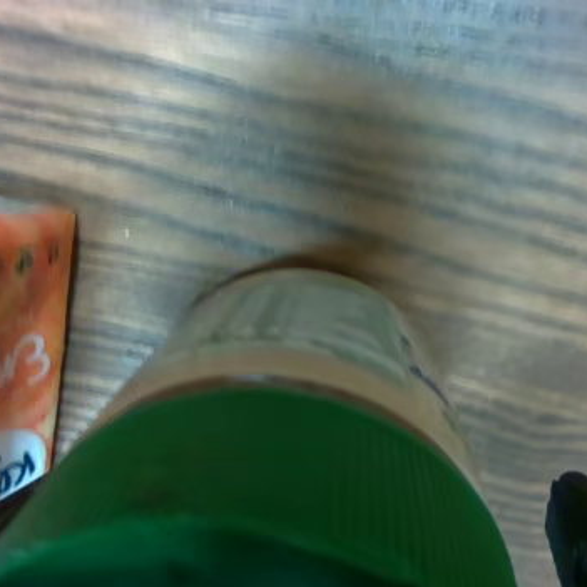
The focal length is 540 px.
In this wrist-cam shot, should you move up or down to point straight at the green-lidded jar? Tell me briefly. Nudge it up.
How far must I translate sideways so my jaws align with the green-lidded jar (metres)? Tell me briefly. 0.008 metres left, roughly.
